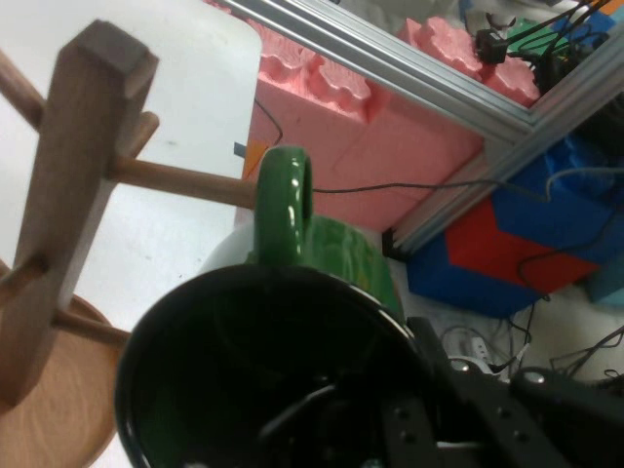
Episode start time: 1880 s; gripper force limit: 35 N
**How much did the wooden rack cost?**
Can't tell from a photo.

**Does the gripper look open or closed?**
It looks closed on the rim of a dark green mug, though the dark interior makes the fingers hard to see fully.

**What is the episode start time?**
The episode start time is 1880 s.

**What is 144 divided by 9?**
144 divided by 9 is 16.

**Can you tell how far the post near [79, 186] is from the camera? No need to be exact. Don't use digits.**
Twenty centimetres.

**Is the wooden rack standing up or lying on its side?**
The wooden rack is standing upright on its round base.

